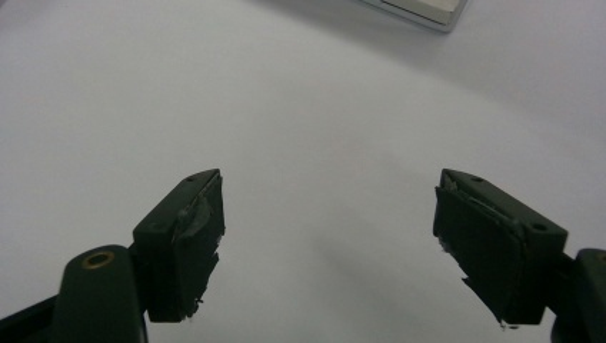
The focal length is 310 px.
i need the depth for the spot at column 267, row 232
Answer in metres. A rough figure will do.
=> 0.16 m
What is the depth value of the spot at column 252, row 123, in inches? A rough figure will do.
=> 7 in
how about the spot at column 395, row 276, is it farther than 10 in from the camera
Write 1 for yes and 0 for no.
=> 0
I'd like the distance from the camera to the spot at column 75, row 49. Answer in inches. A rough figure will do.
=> 9 in
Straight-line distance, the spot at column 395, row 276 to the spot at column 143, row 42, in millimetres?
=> 224 mm
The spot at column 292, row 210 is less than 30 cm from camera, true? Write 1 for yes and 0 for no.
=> 1
